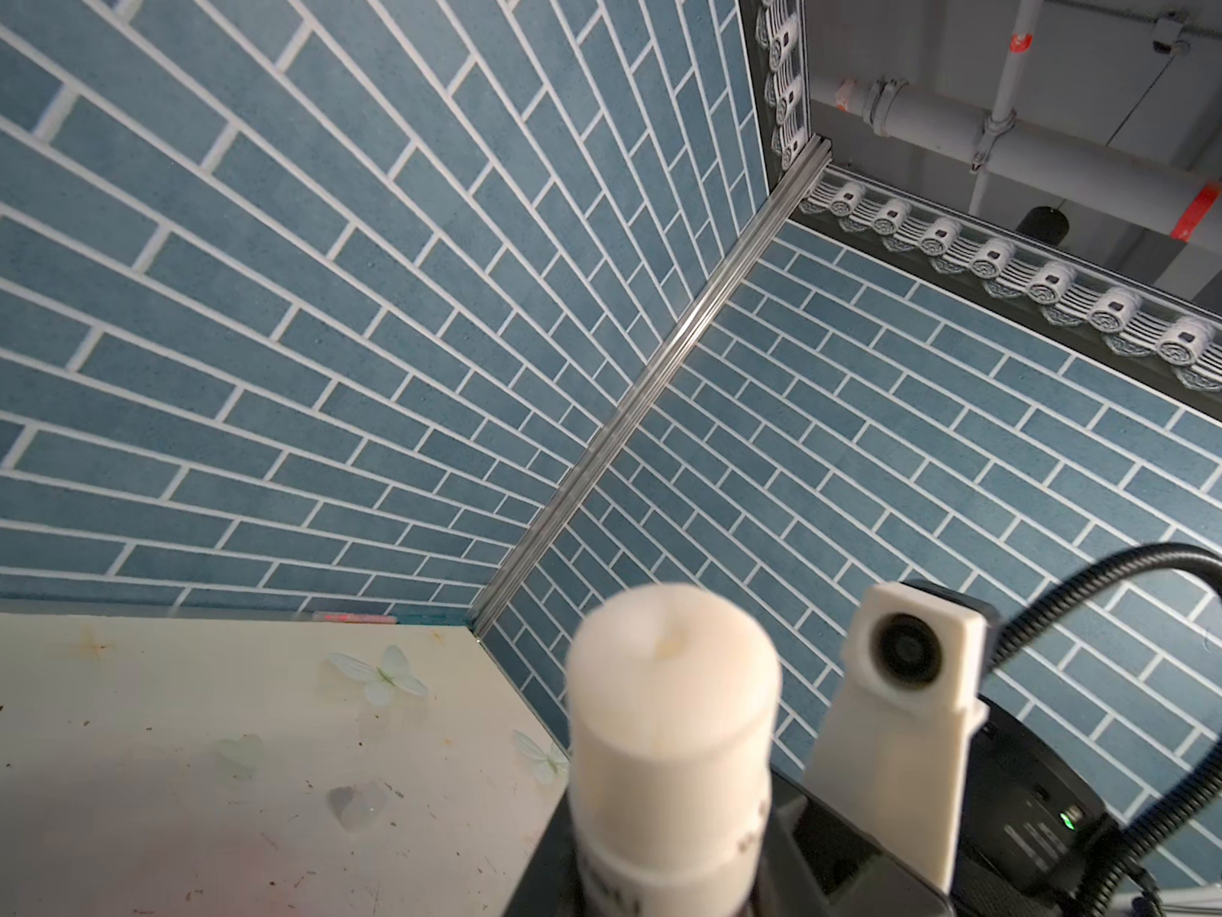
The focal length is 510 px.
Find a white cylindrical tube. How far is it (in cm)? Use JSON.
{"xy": [671, 657], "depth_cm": 5.5}
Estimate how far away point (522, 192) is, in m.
0.525
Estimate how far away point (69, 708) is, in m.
0.362
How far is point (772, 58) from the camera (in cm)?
66.6
